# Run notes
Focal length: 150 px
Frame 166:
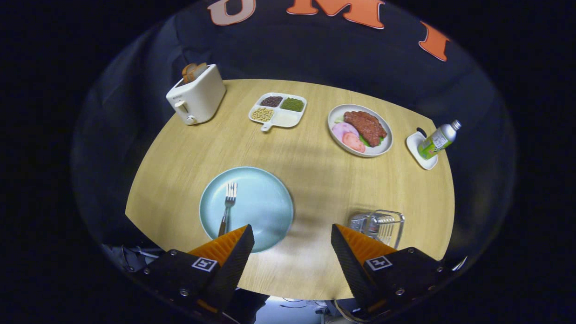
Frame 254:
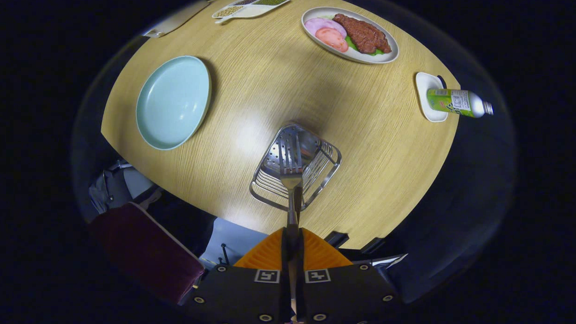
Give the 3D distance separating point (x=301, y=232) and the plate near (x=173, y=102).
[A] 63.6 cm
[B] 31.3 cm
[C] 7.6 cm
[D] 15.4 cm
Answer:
B
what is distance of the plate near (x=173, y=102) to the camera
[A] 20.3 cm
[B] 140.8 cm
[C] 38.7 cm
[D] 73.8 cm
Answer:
A
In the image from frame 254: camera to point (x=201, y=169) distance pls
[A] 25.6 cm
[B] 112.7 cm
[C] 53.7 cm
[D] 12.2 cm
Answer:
A
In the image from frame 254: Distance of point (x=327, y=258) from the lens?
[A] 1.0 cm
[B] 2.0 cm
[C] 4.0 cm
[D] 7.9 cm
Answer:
D
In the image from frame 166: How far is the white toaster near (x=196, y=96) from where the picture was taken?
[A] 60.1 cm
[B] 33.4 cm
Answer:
B
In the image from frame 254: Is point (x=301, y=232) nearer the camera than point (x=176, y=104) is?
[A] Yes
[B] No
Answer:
A
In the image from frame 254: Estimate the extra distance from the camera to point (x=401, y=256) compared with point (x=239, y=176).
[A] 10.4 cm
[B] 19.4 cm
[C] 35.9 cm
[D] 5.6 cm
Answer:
B
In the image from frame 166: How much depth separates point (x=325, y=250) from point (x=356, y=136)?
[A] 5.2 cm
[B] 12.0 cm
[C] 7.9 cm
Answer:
B
